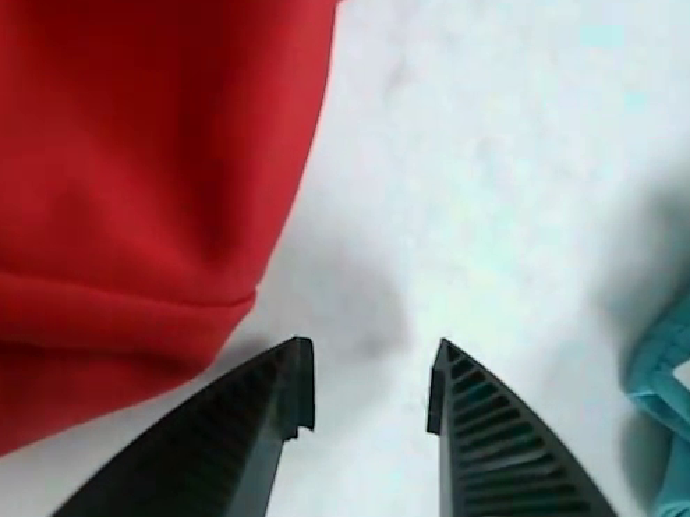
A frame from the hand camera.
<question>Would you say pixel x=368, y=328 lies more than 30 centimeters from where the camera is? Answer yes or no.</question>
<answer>no</answer>
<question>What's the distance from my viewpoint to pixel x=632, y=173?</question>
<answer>14.5 centimeters</answer>
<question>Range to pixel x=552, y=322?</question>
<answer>14.0 centimeters</answer>
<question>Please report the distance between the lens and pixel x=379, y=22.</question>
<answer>12.5 centimeters</answer>
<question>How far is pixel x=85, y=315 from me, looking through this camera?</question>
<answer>11.1 centimeters</answer>
